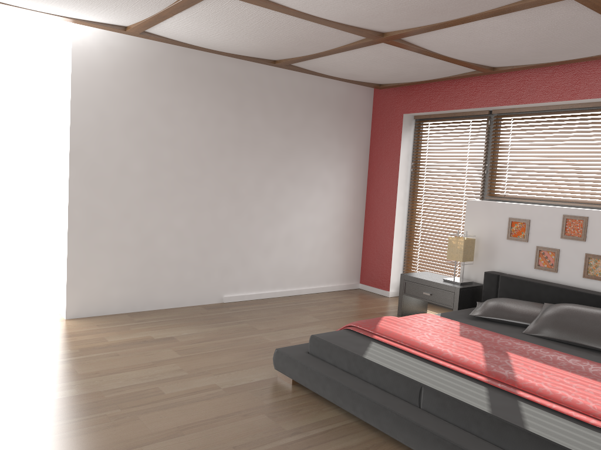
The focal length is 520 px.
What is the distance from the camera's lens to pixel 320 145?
5.83m

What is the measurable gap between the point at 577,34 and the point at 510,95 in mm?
1467

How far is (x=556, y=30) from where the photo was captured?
3.31m

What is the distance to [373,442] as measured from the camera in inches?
104

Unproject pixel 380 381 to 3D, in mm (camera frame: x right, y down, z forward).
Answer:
(436, 858, 2854)

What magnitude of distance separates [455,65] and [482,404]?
10.2 feet

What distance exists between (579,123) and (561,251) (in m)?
1.14

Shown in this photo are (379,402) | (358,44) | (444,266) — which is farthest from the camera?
(444,266)

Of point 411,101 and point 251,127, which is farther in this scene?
point 411,101

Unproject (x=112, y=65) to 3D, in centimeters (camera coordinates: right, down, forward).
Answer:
(-158, -135, 440)

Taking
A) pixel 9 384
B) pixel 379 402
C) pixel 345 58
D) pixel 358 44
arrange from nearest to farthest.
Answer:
pixel 379 402
pixel 9 384
pixel 358 44
pixel 345 58

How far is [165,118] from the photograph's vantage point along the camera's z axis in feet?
15.5

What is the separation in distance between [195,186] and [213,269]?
33.8 inches

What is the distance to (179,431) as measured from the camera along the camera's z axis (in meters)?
2.62

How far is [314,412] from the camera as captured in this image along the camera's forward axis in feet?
9.61

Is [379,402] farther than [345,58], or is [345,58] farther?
[345,58]

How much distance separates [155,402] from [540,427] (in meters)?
1.98

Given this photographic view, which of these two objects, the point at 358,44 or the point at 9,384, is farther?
the point at 358,44

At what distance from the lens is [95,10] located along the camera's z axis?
3.47 meters

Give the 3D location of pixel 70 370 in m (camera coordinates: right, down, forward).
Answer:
(-1.46, 0.93, 3.31)

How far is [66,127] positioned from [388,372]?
3.28 meters

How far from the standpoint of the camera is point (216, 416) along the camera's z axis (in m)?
2.81

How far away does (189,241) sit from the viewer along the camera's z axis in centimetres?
500
